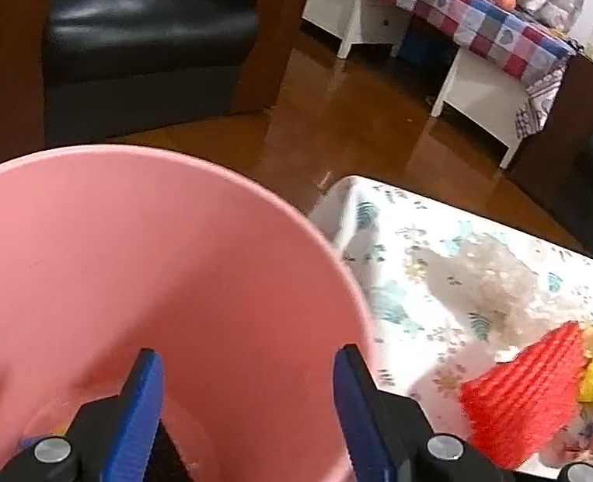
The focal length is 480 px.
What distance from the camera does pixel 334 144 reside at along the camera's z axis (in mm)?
1450

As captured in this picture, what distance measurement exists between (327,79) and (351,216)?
63.40 inches

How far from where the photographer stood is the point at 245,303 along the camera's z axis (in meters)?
0.286

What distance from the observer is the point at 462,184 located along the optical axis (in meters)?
1.522

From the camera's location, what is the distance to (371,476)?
0.080m

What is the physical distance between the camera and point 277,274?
0.877 feet

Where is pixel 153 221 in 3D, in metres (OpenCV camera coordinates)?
(-0.086, -0.012, 0.281)

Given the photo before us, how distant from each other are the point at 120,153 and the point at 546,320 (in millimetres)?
284

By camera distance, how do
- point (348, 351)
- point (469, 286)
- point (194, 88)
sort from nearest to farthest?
point (348, 351)
point (469, 286)
point (194, 88)

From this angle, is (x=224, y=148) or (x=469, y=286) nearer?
(x=469, y=286)

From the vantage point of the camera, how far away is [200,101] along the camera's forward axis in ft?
4.040

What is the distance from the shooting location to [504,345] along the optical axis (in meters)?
0.292

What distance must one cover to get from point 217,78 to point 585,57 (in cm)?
117.6

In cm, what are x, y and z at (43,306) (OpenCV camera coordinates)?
(-16.0, 4.2, 27.3)

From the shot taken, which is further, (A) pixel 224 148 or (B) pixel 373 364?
(A) pixel 224 148

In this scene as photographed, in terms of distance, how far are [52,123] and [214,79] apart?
443 mm

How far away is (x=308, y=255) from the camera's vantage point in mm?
253

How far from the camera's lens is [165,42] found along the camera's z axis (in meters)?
0.999

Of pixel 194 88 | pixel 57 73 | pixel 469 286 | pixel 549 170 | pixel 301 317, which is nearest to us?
pixel 301 317

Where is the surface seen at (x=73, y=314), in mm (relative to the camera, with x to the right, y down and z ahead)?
(-151, 50, 298)

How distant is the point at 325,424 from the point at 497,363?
134mm

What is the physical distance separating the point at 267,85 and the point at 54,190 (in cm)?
119.0

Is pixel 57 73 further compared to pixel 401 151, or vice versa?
pixel 401 151
